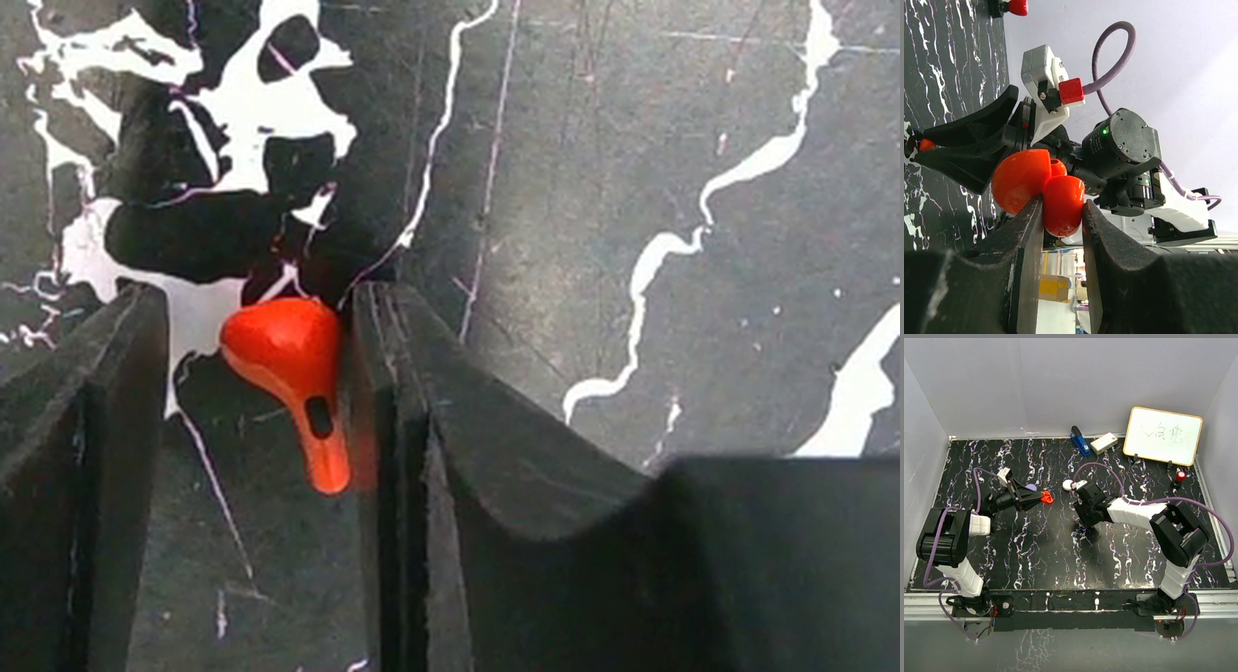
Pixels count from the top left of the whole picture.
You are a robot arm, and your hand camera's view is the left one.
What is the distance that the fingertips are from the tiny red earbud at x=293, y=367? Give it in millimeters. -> 10 millimetres
